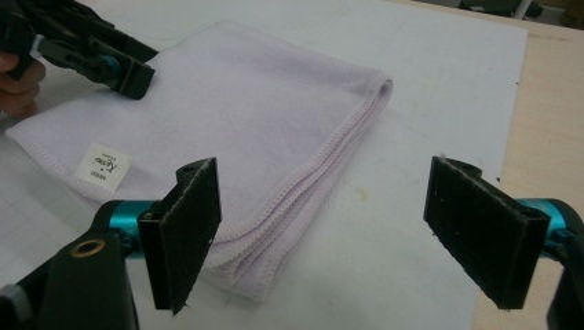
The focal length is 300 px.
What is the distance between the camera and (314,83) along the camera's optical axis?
9.08 inches

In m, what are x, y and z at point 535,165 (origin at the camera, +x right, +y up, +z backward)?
(0.184, -0.001, -0.225)

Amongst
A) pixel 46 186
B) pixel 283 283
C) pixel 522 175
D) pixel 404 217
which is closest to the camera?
pixel 283 283

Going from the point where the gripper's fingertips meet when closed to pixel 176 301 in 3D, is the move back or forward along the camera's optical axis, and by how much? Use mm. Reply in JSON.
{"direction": "back", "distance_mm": 40}

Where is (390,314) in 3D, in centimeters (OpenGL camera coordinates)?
(4.7, -7.1, -14.0)

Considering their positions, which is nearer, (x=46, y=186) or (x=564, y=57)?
(x=46, y=186)

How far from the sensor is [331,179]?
190mm

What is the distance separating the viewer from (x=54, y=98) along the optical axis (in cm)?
26.2

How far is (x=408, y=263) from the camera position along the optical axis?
0.513ft

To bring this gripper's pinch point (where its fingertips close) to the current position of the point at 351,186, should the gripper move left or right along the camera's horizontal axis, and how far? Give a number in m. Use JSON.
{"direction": "right", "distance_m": 0.029}

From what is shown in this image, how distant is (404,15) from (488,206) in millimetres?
364

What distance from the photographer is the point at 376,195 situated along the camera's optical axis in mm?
186

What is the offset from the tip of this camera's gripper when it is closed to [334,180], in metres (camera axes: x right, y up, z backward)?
(0.018, -0.004, -0.079)

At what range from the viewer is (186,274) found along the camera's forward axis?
77 mm

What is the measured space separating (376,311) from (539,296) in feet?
0.279

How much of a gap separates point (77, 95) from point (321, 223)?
24.6cm

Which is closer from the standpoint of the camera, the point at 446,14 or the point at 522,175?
the point at 522,175

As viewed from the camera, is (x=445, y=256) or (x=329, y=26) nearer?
(x=445, y=256)

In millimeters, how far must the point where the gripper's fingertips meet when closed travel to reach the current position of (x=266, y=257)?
63

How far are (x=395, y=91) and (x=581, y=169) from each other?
0.148 m

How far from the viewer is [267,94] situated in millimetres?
232

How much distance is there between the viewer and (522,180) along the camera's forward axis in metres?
0.216

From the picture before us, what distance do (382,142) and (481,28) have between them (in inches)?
9.23

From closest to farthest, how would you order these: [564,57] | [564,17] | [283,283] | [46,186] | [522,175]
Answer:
1. [283,283]
2. [46,186]
3. [522,175]
4. [564,57]
5. [564,17]

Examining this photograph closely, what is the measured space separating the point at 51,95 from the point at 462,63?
0.380 metres

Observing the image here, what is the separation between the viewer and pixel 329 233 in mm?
169

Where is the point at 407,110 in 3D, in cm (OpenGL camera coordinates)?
(9.2, 4.3, -24.0)
